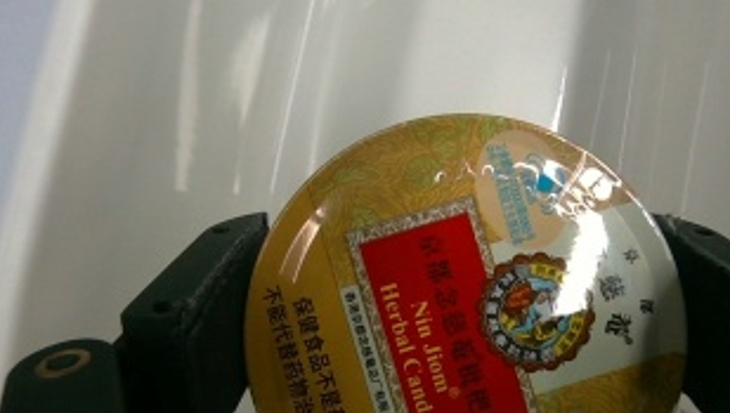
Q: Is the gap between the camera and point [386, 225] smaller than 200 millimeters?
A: Yes.
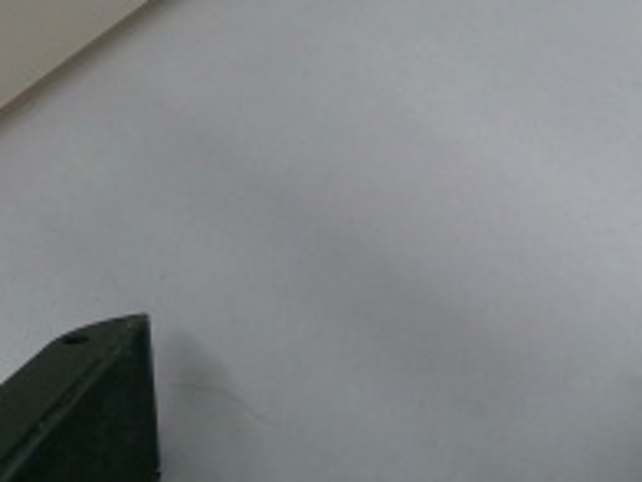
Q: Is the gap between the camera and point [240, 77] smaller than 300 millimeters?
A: Yes.
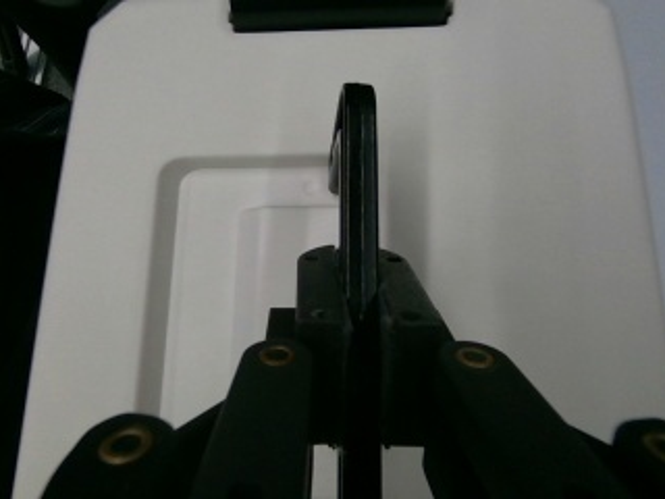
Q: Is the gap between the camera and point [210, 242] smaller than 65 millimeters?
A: No.
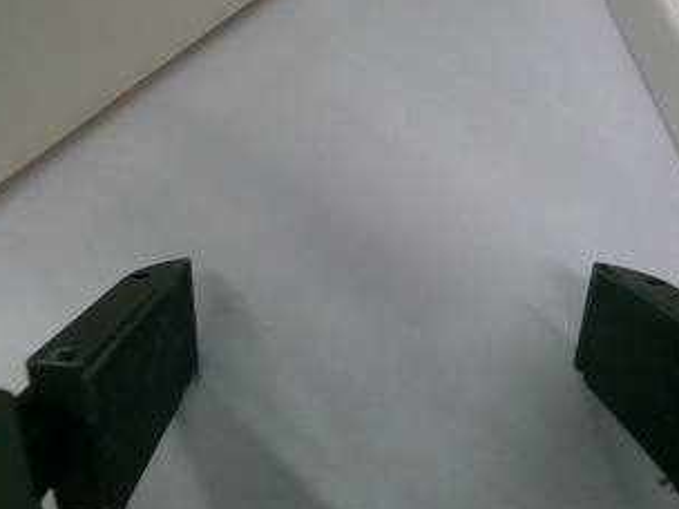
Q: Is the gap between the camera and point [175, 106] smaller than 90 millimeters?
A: No.
